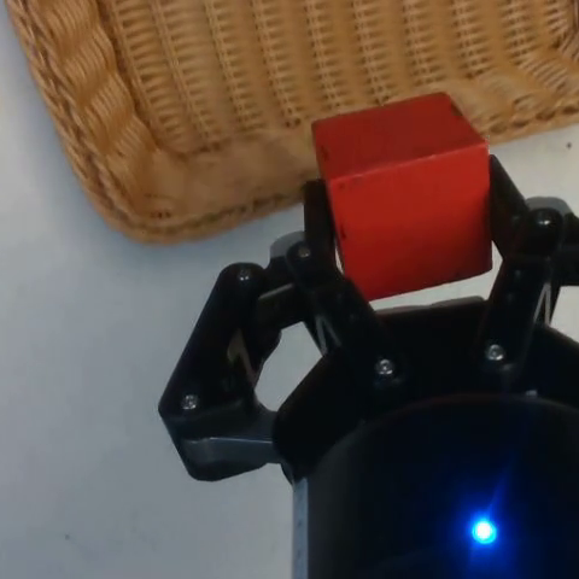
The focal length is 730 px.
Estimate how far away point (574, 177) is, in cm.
44.1
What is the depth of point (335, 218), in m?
0.209
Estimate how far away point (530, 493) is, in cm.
10.8
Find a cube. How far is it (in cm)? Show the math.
Pixel: (407, 194)
Opposite edges: (331, 213), (490, 177)
Apparent span = sqrt((490 - 331)^2 + (213 - 177)^2) = 163 px
Real span ≈ 4.5 cm
Distance from the camera = focal length * real span / apparent span = 730 * 4.5 / 163 = 20.2 cm
